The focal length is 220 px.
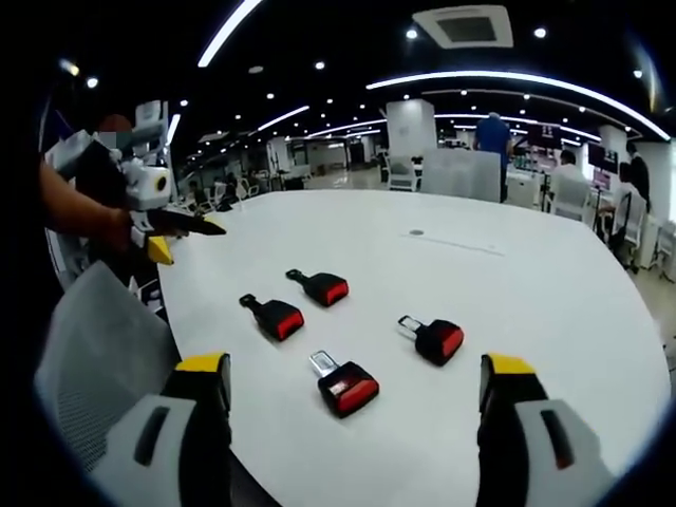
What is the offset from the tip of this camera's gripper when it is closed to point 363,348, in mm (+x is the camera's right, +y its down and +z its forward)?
(19, 50, 139)

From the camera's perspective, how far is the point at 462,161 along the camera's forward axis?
1.003 m

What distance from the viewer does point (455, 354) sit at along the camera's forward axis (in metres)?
0.230

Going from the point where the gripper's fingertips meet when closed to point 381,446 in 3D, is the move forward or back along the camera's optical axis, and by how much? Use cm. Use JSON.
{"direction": "forward", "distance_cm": 2.1}

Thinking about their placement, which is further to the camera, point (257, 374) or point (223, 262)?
point (223, 262)

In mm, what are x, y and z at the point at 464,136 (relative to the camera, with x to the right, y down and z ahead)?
(3460, -3581, 5126)

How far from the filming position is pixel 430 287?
0.364m

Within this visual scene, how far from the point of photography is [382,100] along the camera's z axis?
15.018ft

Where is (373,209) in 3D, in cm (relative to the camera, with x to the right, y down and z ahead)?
(11.1, -19.9, 87.6)

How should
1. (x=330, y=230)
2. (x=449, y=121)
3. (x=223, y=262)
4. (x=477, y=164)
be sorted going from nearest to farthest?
(x=223, y=262), (x=330, y=230), (x=477, y=164), (x=449, y=121)

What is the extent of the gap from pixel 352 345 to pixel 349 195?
1032 millimetres

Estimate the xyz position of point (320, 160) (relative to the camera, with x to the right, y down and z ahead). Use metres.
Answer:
(-0.728, -2.879, 5.988)

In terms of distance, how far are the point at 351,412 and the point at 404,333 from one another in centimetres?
13.3

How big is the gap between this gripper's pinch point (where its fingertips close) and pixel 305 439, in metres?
0.122

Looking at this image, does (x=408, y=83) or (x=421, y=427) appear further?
(x=408, y=83)

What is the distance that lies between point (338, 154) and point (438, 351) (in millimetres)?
6512

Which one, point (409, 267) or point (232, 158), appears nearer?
point (409, 267)

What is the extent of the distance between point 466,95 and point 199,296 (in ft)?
20.025

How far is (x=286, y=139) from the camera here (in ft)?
19.083

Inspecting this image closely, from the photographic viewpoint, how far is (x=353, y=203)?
40.11 inches

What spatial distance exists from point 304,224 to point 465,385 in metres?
0.710

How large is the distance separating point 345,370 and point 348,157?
6.432 m

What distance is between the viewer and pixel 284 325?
282 millimetres

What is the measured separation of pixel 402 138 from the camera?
14.609ft

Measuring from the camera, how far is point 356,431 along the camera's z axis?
165 mm

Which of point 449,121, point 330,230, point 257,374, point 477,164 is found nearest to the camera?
point 257,374

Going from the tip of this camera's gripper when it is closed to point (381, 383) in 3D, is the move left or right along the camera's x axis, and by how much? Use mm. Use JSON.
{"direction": "right", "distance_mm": 35}
